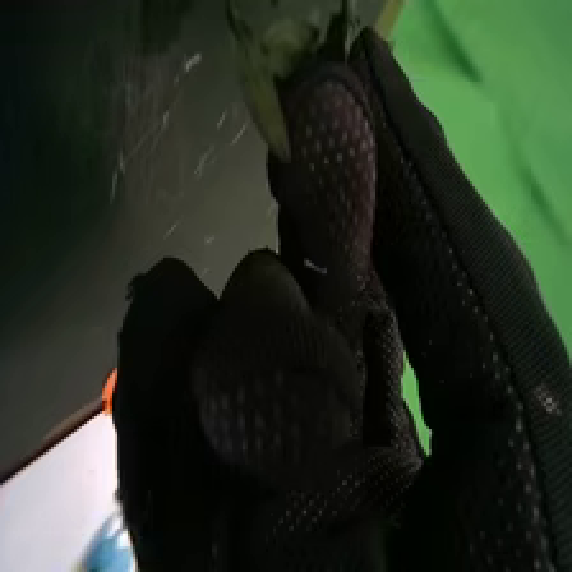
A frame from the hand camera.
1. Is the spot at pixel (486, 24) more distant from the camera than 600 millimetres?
yes
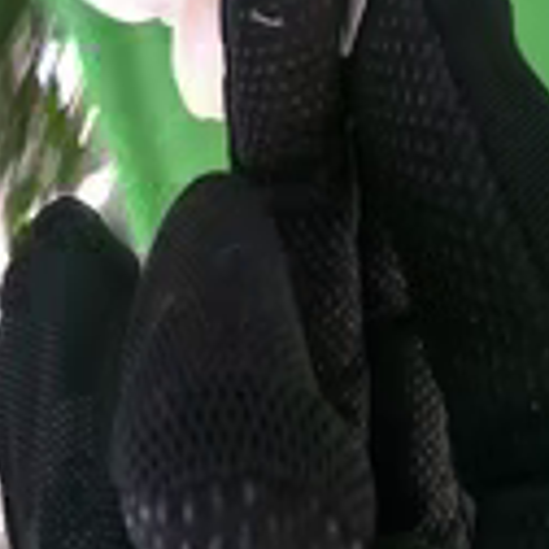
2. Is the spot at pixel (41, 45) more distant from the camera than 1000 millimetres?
yes
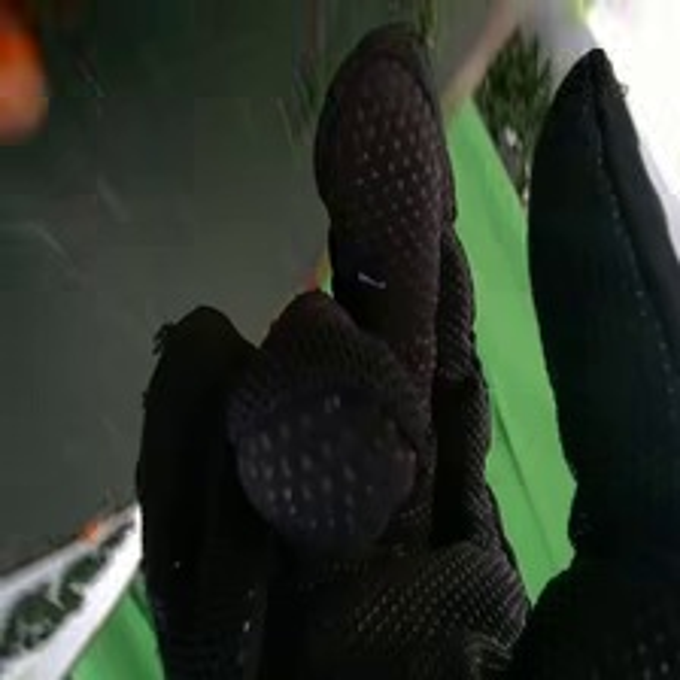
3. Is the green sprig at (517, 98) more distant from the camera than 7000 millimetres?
no
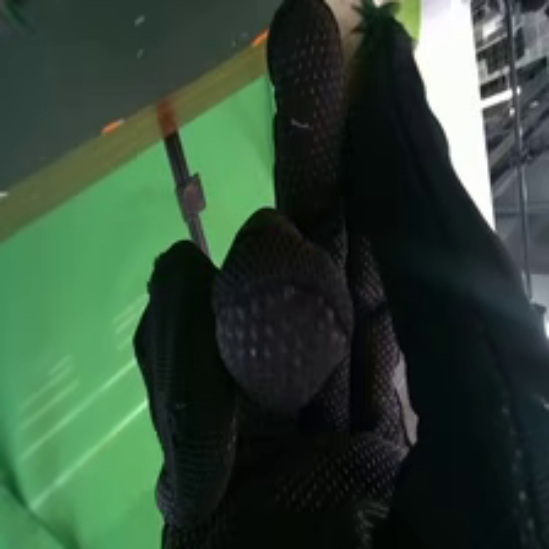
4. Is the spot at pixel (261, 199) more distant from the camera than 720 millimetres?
yes
